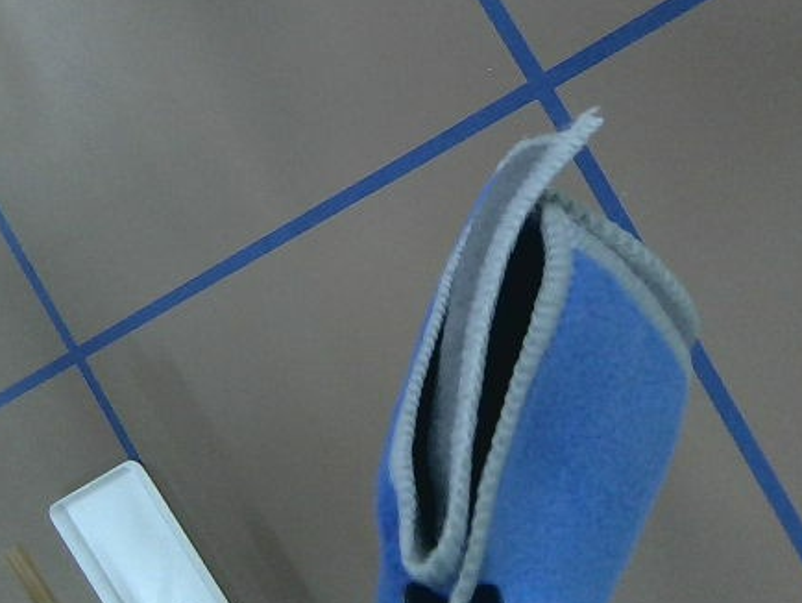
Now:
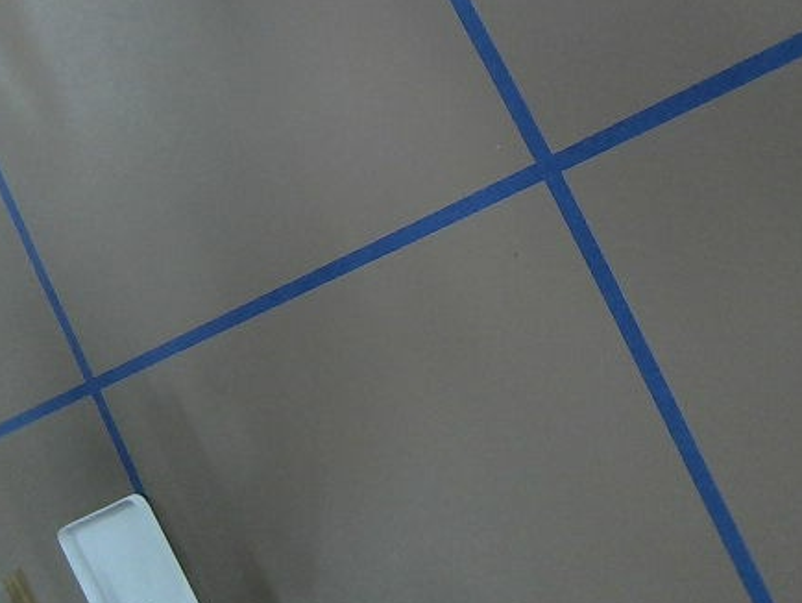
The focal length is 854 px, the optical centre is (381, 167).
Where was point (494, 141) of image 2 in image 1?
[484, 64]
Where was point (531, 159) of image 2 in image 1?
[523, 80]
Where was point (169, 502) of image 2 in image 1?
[165, 464]
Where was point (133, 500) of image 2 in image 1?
[128, 466]
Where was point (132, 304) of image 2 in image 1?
[114, 266]
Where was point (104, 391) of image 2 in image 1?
[89, 359]
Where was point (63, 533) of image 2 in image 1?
[55, 509]
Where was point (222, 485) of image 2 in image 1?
[221, 440]
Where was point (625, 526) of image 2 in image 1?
hidden
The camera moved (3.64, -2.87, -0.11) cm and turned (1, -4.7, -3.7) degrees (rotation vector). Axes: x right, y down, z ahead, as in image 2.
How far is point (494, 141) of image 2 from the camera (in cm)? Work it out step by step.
Match in image 1: (484, 64)
Lens distortion: small
Without the rotation = (484, 64) rotated by (-1, 4.7, 3.7) degrees = (562, 87)
Parallax in x = 562 - 494 = 68 px
Pixels from centre = 562 - 381 = 181 px
Depth = (focal length * move right - pixels from centre * move ahead) / parallax = (854 * 3.64 - 181 * (-0.11)) / 68 = (3108.56 - (-19.91)) / 68 = 3128.47 / 68 = 46.0 cm
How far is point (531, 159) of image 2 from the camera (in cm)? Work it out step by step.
Match in image 1: (523, 80)
Lens distortion: small
Without the rotation = (523, 80) rotated by (-1, 4.7, 3.7) degrees = (601, 105)
Parallax in x = 601 - 531 = 70 px
Pixels from centre = 601 - 381 = 220 px
Depth = (focal length * move right - pixels from centre * move ahead) / parallax = (854 * 3.64 - 220 * (-0.11)) / 70 = (3108.56 - (-24.2)) / 70 = 3132.76 / 70 = 44.8 cm
